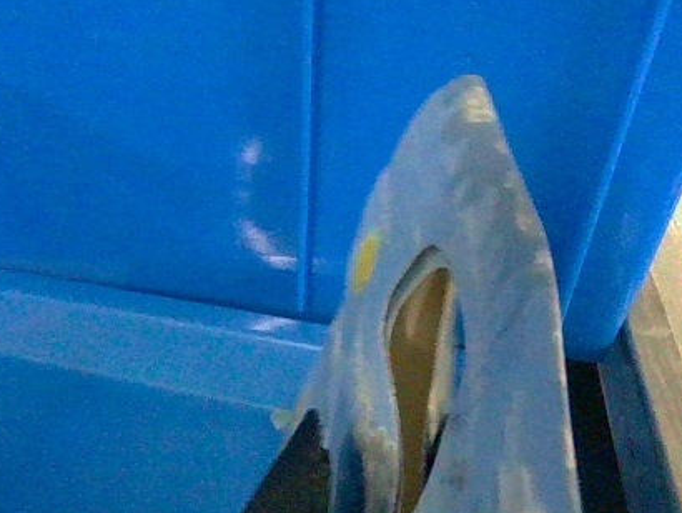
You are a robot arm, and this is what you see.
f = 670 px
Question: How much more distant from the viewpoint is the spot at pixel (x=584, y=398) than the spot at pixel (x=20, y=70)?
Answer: Looks like 56 millimetres.

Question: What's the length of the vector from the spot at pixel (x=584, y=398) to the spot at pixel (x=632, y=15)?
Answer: Best guess: 161 millimetres.

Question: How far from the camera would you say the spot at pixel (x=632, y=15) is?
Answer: 191 millimetres.

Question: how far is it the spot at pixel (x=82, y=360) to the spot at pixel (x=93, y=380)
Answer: roughly 10 millimetres

